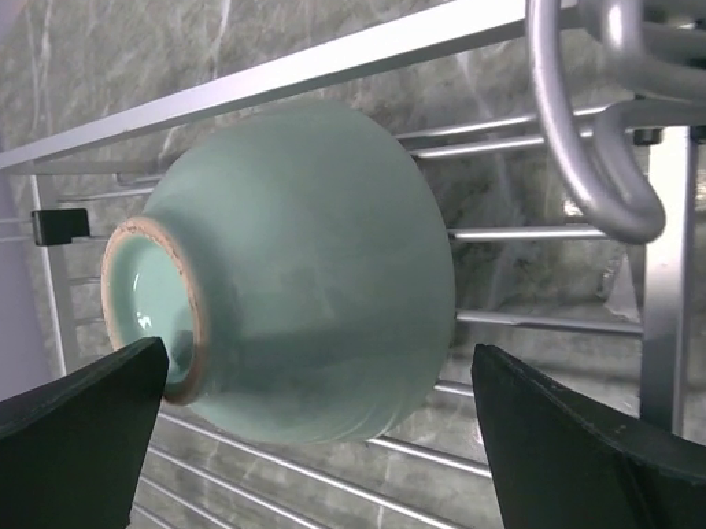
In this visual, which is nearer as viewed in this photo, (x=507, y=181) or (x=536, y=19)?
(x=536, y=19)

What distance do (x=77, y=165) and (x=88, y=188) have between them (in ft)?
0.34

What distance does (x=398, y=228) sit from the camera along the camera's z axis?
145 mm

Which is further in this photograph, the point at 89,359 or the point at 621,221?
the point at 89,359

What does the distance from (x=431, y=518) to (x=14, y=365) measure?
47.1 centimetres

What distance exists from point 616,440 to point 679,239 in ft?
0.14

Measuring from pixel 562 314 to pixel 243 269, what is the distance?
11.2cm

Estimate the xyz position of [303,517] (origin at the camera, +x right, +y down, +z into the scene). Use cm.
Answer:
(-2.6, 13.3, 27.6)

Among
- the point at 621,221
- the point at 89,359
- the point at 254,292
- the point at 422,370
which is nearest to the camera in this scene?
the point at 621,221

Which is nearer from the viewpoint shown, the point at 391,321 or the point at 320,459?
the point at 391,321

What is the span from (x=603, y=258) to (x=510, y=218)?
0.111 ft

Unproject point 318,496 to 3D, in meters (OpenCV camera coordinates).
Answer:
(-0.018, 0.121, 0.272)

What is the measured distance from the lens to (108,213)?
0.38 m

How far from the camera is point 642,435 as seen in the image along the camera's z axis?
0.272 feet

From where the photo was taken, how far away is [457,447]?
0.21m

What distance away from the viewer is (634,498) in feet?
0.21

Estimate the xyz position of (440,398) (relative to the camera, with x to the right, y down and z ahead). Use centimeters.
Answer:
(3.6, 5.5, 21.7)

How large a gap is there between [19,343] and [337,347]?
20.19 inches

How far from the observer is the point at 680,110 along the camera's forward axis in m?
0.08

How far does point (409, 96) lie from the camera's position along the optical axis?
0.21 m

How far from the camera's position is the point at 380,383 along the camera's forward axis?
0.15m

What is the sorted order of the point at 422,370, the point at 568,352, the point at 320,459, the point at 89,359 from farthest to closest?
the point at 89,359 > the point at 320,459 > the point at 568,352 > the point at 422,370

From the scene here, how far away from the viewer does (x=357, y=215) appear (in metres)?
0.14
